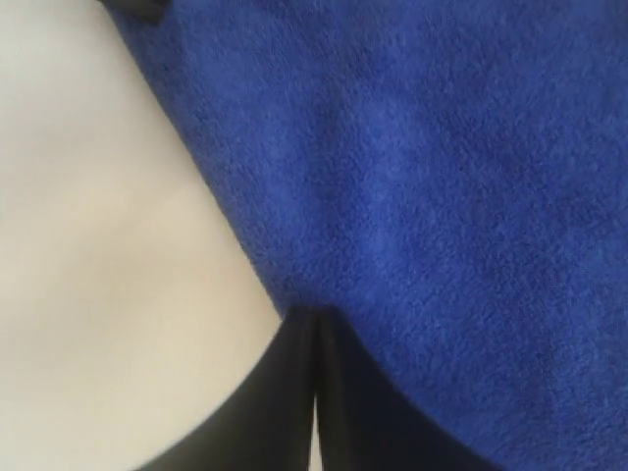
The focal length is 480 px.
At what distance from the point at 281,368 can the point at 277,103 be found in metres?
0.079

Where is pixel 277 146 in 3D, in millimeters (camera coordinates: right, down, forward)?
(-10, -20, 137)

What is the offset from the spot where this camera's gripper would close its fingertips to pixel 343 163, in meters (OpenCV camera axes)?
(0.009, -0.046, 0.015)

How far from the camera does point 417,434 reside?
6.7cm

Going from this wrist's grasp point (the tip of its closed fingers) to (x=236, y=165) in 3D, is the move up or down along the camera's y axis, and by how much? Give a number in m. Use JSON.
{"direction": "up", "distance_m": 0.046}

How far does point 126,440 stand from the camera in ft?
0.517

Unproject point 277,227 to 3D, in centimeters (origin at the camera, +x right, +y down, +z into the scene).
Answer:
(-1.0, 0.3, 13.6)

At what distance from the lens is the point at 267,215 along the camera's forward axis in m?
0.137

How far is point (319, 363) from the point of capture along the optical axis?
0.094 m

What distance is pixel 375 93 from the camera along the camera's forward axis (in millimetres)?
138

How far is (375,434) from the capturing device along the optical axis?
6.7cm

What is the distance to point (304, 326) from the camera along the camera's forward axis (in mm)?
103

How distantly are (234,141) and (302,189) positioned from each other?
2.5cm

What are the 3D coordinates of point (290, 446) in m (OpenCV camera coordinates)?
(-0.003, 0.030, 0.064)

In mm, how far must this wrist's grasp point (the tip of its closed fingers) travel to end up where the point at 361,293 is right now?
22

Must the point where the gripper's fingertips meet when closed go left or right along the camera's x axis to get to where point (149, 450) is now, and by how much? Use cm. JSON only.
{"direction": "left", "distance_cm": 5.1}

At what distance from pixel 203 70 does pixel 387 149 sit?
0.189 ft

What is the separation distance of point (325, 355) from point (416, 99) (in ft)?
0.260

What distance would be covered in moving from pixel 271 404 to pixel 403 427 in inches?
0.79

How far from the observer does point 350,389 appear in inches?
3.15

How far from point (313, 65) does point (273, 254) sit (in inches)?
2.18

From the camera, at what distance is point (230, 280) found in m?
0.151
